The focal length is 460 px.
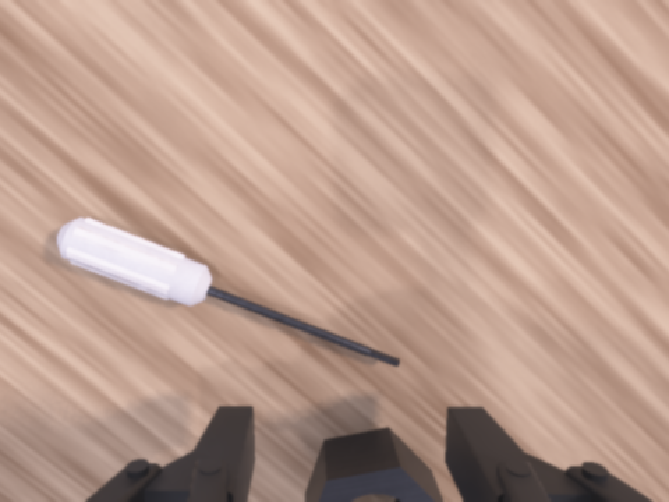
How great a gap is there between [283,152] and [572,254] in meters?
0.093

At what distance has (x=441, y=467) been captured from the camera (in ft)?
0.529

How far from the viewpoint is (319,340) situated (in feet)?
0.489

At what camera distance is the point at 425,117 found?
13.6 cm

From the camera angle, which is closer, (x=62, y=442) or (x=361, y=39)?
(x=361, y=39)

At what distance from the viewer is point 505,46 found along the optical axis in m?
0.134

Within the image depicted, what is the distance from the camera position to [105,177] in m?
0.134

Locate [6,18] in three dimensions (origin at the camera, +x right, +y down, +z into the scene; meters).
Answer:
(-0.093, -0.065, 0.123)

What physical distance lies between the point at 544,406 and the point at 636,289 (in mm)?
47

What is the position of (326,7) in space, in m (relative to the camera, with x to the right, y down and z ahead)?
(-0.002, -0.067, 0.129)

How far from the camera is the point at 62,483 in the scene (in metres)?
0.155

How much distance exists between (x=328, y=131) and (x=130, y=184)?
0.061 meters

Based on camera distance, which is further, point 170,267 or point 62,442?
point 62,442

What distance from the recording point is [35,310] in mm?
141

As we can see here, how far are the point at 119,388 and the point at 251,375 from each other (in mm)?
45

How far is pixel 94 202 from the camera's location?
136 mm

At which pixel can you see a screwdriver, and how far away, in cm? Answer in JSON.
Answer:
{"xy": [170, 275], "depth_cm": 12.8}
